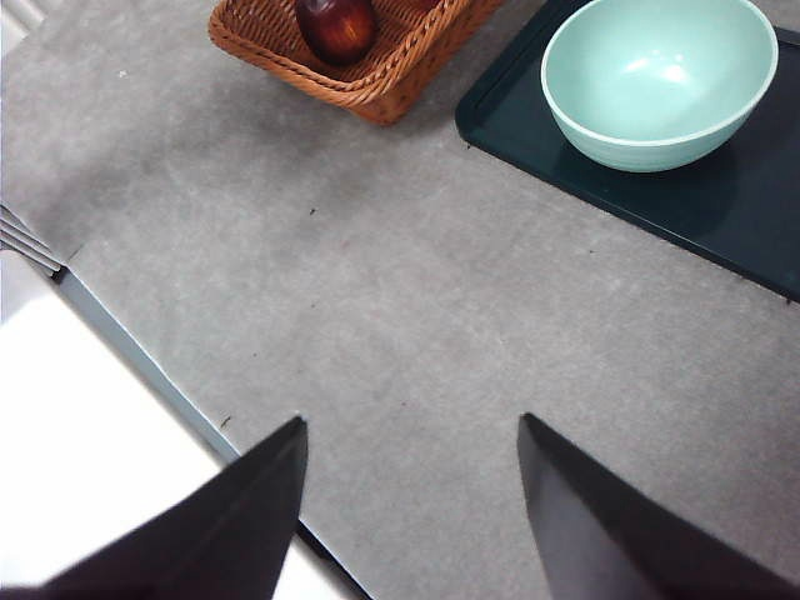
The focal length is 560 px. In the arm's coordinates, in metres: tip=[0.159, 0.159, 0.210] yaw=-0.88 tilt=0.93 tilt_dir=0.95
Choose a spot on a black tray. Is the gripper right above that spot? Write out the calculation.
Black tray: pixel (729, 206)
Where the gripper would land: (533, 537)
Gap right in the image ≈ 0.127 m
Gap up in the image ≈ 0.170 m
Image right, in the arm's axes = (cos(yaw), sin(yaw)) = (cos(-0.88), sin(-0.88)) = (0.637, -0.771)
Image up, in the arm's axes = (-sin(yaw), cos(yaw)) = (0.771, 0.637)
Move = gap right · image right + gap up · image up = 0.127 · (0.637, -0.771) + 0.170 · (0.771, 0.637) = (0.212, 0.010) m
Goal = tip + move = (0.159, 0.159) + (0.212, 0.010) = (0.371, 0.169) m
Length of the move = √(0.212² + 0.010²) = 0.212 m
Lined up (within 0.02 m)? 0.212 ≥ 0.02, so no
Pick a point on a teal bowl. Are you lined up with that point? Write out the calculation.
Teal bowl: pixel (651, 81)
Where the gripper would land: (533, 537)
Gap right in the image ≈ 0.104 m
Gap up in the image ≈ 0.269 m
Image right, in the arm's axes = (cos(yaw), sin(yaw)) = (cos(-0.88), sin(-0.88)) = (0.637, -0.771)
Image up, in the arm's axes = (-sin(yaw), cos(yaw)) = (0.771, 0.637)
Move = gap right · image right + gap up · image up = 0.104 · (0.637, -0.771) + 0.269 · (0.771, 0.637) = (0.274, 0.091) m
Goal = tip + move = (0.159, 0.159) + (0.274, 0.091) = (0.433, 0.250) m
Length of the move = √(0.274² + 0.091²) = 0.289 m
Lined up (within 0.02 m)? 0.289 ≥ 0.02, so no
